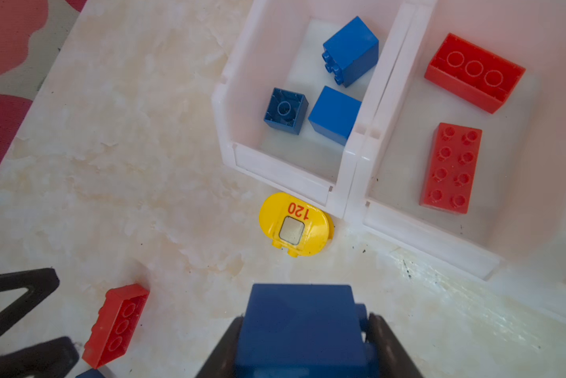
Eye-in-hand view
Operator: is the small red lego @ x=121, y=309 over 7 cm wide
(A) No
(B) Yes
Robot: (A)
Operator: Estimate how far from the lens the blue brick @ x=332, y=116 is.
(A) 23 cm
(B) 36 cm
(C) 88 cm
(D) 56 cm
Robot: (A)
